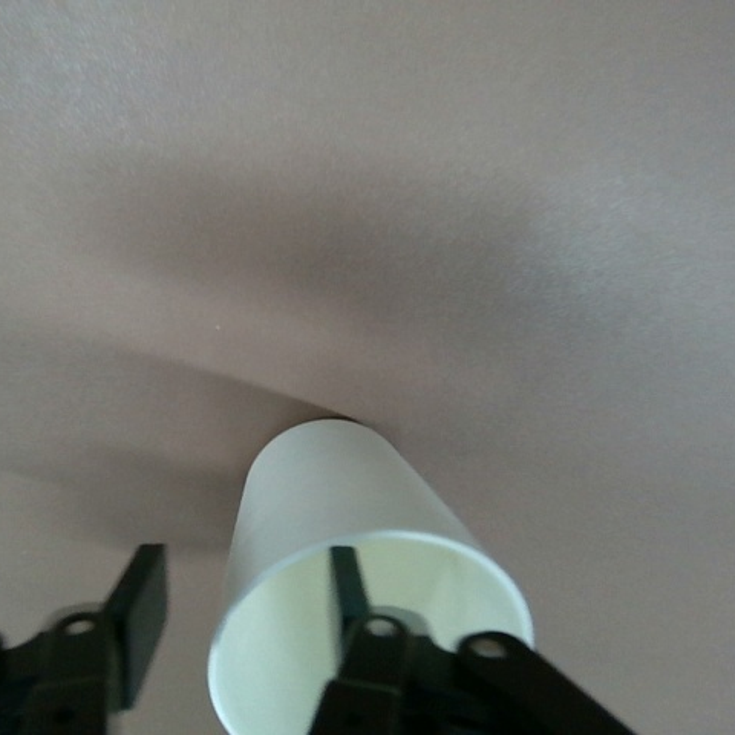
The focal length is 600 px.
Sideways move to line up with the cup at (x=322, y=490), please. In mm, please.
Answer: 21mm to the right
